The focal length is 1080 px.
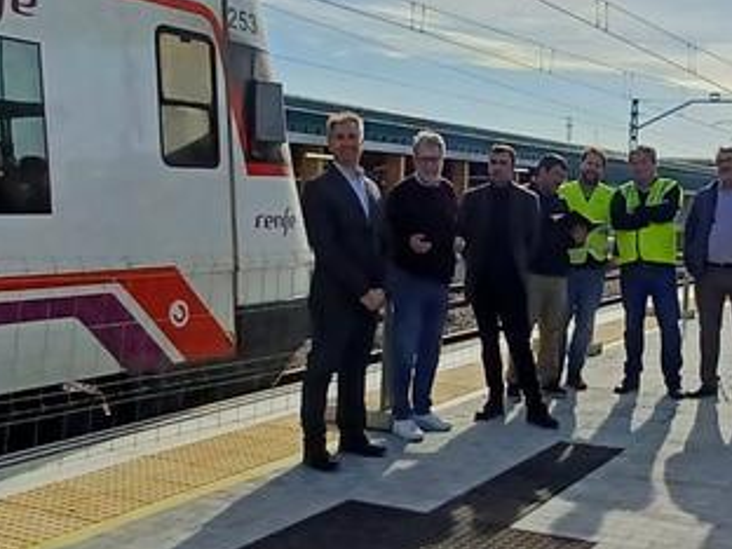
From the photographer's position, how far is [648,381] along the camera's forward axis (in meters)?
8.27

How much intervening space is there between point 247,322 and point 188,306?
660 mm

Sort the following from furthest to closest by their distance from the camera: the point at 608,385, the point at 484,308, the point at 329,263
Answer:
the point at 608,385 > the point at 484,308 > the point at 329,263

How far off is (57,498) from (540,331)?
3730 millimetres

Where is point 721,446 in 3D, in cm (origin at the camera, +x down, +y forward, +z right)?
(100, 606, 206)

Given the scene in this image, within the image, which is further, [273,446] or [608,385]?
[608,385]

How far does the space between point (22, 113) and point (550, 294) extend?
3.62 metres

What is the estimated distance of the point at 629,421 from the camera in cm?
681

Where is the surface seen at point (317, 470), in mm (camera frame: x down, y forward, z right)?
(999, 5621, -227)

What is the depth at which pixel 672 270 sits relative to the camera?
756 cm

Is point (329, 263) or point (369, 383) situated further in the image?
point (369, 383)

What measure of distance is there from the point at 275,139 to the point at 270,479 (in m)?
3.53

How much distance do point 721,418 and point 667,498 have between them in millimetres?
1963

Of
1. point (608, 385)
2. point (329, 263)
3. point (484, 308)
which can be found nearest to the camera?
point (329, 263)

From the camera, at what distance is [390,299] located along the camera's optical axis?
655cm

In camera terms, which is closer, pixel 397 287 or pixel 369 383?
pixel 397 287

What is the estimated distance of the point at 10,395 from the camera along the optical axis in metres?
6.47

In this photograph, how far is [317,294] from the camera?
18.8 feet

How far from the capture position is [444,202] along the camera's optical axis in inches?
250

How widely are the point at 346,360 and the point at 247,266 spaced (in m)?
2.48

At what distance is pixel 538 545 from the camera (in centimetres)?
445

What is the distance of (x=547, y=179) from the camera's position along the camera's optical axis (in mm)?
7826

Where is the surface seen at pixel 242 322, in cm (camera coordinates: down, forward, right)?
(35, 809, -88)
